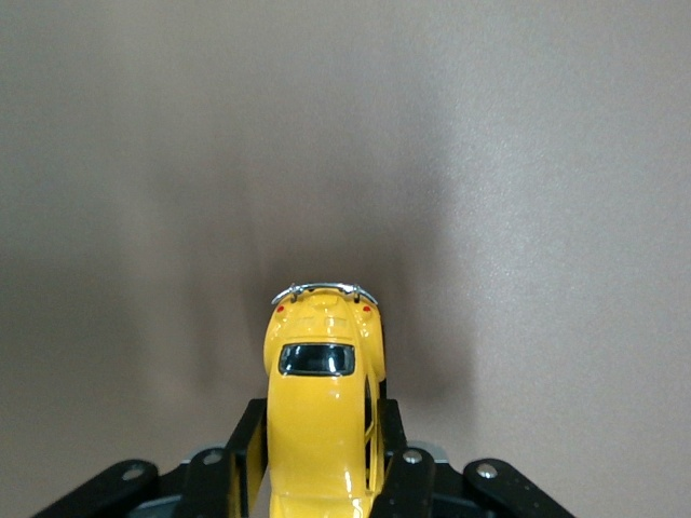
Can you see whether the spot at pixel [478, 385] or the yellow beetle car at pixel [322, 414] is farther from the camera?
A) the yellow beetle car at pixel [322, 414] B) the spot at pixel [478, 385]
B)
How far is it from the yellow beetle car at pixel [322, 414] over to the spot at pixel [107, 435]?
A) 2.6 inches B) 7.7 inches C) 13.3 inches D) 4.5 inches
D)
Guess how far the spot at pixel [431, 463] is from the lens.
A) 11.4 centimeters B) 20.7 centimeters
A)
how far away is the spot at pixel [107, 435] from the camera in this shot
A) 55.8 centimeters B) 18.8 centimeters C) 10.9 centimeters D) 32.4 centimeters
B)
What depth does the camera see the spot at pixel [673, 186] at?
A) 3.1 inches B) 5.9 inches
B)
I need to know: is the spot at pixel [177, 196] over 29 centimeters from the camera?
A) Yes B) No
B)
